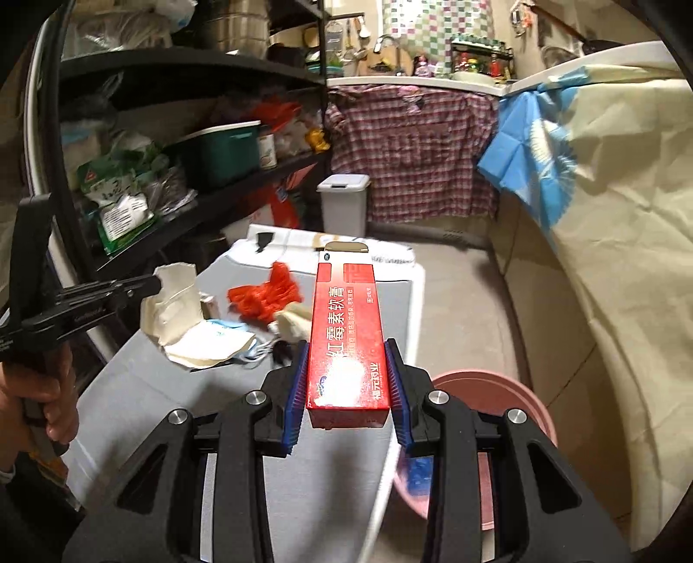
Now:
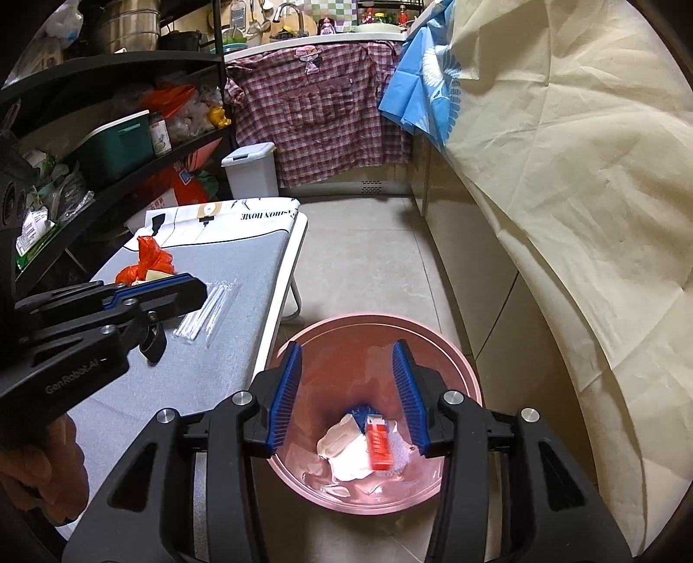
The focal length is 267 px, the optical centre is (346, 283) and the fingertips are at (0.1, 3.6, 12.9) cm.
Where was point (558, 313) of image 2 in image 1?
[625, 388]
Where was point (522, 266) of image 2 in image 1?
[606, 350]
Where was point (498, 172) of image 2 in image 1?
[600, 271]
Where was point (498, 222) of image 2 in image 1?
[592, 312]
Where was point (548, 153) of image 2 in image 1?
[641, 271]
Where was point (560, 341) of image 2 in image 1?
[621, 409]
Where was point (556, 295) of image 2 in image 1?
[626, 377]
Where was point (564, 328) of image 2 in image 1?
[627, 398]
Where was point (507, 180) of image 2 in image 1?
[606, 281]
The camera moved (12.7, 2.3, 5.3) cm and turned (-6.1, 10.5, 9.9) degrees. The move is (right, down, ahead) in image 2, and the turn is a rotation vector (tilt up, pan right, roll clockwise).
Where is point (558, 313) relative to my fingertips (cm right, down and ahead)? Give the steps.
In image 1: (625, 388)
Lens distortion: too large to triangulate
Depth ≈ 15.5 cm
Right of the camera ≈ 16.2 cm
Down from the camera ≈ 2.2 cm
Offset = (right, down, depth) - fingertips = (16.2, 2.2, 15.5) - (0.1, 3.6, 12.9) = (16.1, -1.4, 2.6) cm
Between the fingers? no
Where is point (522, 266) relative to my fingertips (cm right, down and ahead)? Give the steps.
In image 1: (606, 350)
Lens distortion: too large to triangulate
Depth ≈ 21.5 cm
Right of the camera ≈ 16.8 cm
Down from the camera ≈ -1.7 cm
Offset = (right, down, depth) - fingertips = (16.8, -1.7, 21.5) - (0.1, 3.6, 12.9) = (16.7, -5.3, 8.6) cm
Between the fingers? no
